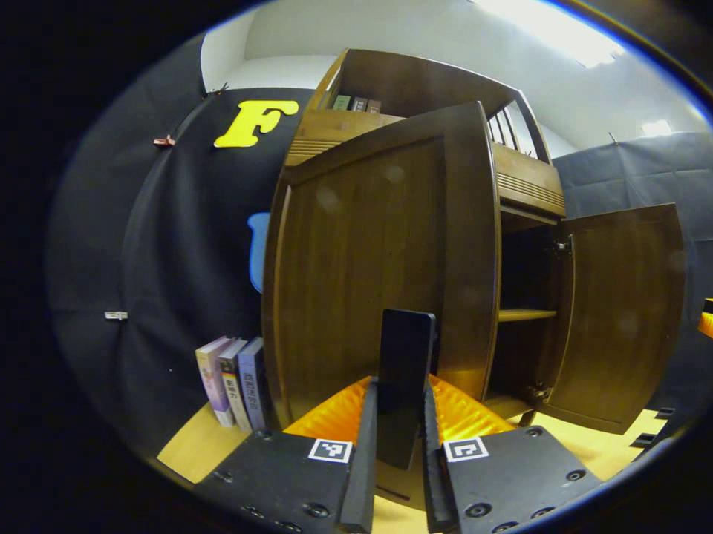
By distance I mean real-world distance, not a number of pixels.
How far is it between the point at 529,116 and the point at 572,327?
0.663m

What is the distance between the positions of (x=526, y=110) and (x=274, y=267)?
2.689 ft

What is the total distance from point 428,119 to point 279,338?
1.105 feet

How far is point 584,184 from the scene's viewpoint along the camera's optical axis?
76.0 centimetres

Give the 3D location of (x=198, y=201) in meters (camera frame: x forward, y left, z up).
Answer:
(0.663, 0.558, 0.254)

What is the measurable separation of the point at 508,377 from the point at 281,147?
1.109 meters

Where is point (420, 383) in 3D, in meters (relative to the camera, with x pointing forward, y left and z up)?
(0.103, -0.030, -0.067)

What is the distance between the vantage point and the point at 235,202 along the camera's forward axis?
703 mm

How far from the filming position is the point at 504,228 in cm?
48.9

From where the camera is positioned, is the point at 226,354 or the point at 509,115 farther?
the point at 509,115

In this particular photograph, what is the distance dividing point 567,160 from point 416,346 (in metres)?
1.585

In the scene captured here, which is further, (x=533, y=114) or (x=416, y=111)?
(x=416, y=111)

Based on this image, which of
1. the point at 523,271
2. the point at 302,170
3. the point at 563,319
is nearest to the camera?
the point at 302,170

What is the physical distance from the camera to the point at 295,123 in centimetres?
77.0

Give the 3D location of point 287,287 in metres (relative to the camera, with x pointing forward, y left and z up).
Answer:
(0.292, 0.088, -0.029)

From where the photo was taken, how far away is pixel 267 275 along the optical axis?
0.314 meters

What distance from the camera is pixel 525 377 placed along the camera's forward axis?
403 millimetres

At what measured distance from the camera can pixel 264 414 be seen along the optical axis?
423mm

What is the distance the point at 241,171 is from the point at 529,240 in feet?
3.017

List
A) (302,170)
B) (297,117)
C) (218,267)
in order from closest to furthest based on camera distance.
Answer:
(302,170)
(218,267)
(297,117)

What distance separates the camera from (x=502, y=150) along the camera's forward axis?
352 mm

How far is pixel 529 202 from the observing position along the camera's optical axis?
343mm

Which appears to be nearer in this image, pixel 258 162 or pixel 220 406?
pixel 220 406
